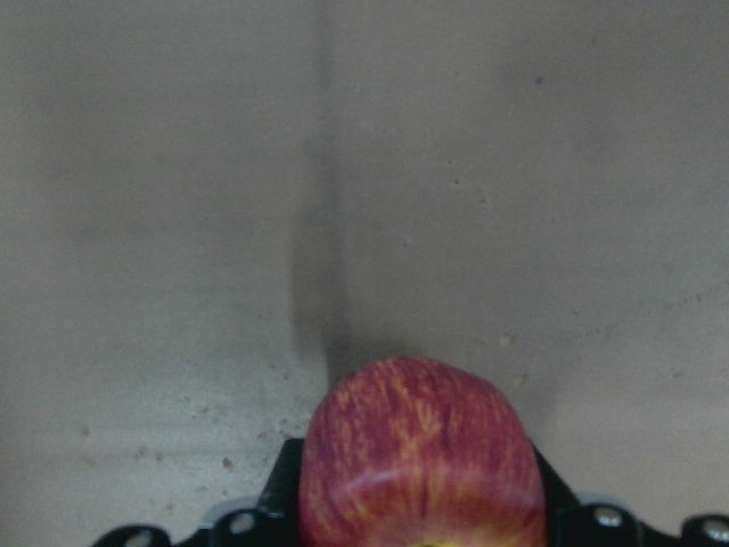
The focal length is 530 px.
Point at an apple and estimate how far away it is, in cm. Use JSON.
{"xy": [418, 456], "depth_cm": 10.4}
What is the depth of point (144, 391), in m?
0.159
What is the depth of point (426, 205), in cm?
15.0
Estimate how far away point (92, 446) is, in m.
0.162
